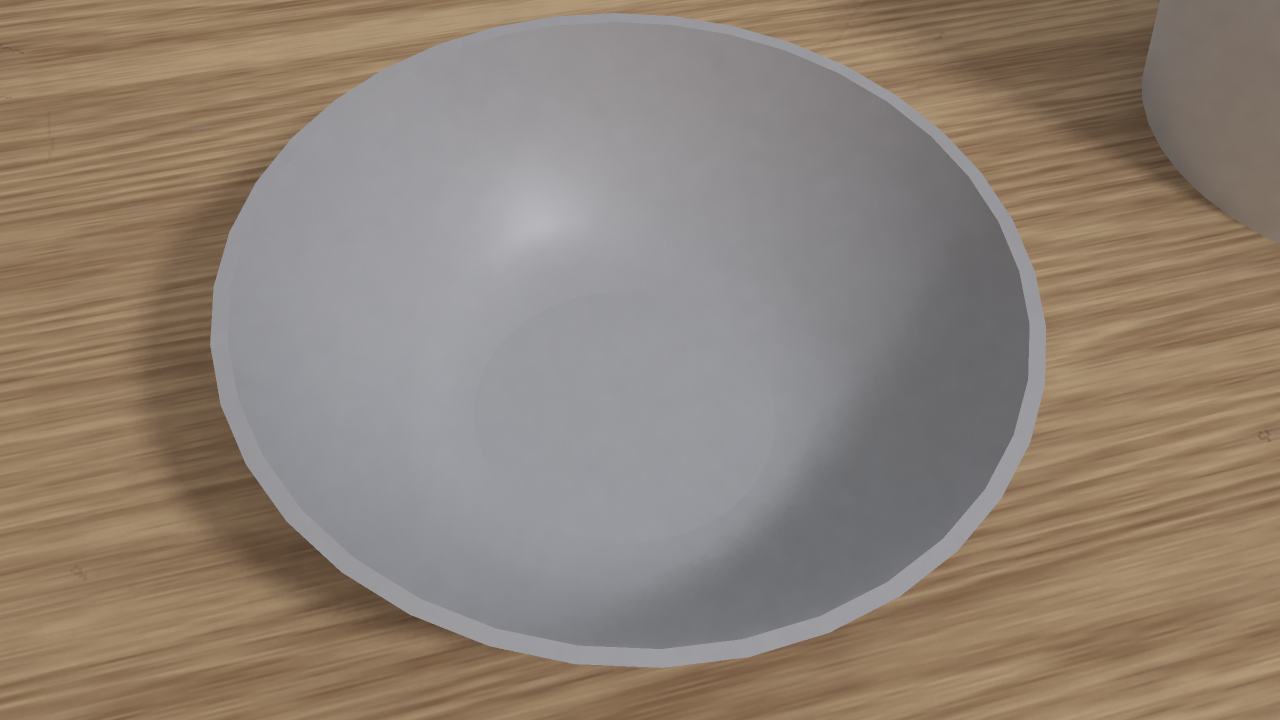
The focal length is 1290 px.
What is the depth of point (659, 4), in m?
0.359
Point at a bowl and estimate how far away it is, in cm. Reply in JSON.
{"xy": [628, 340], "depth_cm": 28.4}
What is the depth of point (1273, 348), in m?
0.296
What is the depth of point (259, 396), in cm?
22.8
